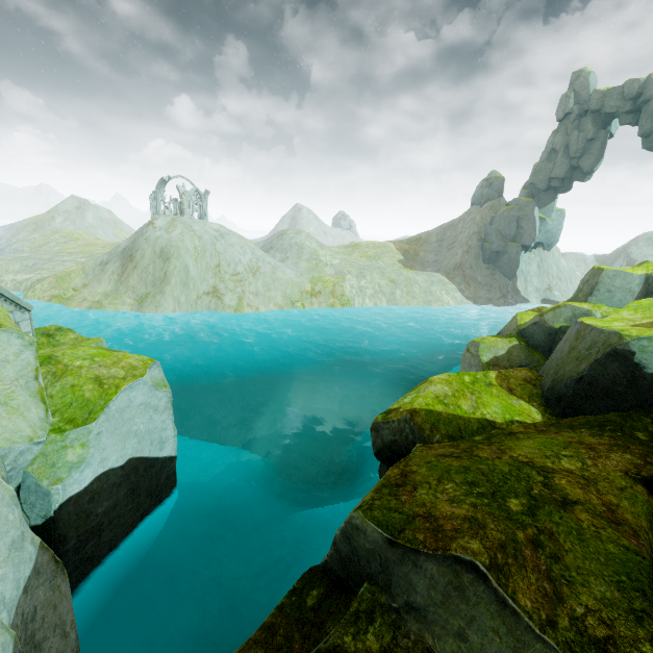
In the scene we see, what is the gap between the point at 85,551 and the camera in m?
7.72

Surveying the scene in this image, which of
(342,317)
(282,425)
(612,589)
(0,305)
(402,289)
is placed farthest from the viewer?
(402,289)

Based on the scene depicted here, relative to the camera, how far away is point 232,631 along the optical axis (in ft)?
31.6

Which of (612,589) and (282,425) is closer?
(612,589)

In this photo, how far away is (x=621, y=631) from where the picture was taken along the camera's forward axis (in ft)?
11.1

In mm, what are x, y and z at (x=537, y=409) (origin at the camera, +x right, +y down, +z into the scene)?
(6121, 2409, 9709)

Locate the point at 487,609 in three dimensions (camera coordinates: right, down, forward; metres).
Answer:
(1.78, 3.12, 3.71)

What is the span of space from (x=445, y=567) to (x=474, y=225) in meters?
55.5

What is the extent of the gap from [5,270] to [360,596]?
57.7 metres

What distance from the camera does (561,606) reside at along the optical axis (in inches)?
142

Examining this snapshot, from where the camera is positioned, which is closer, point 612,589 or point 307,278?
point 612,589

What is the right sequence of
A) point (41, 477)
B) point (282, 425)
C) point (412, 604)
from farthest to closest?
point (282, 425), point (41, 477), point (412, 604)

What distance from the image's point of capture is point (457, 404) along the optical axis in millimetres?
9013

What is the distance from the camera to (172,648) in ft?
29.3

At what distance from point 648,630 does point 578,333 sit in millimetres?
8853

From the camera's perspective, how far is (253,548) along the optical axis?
11567mm

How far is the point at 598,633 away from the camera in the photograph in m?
3.38

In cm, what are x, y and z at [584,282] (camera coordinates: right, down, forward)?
(1242, -211, 1608)

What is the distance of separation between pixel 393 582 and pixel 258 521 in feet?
31.5

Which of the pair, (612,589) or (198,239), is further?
(198,239)

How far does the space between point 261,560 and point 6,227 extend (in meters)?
90.0

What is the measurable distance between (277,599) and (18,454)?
8.20 meters

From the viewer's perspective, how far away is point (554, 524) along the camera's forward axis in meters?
4.32
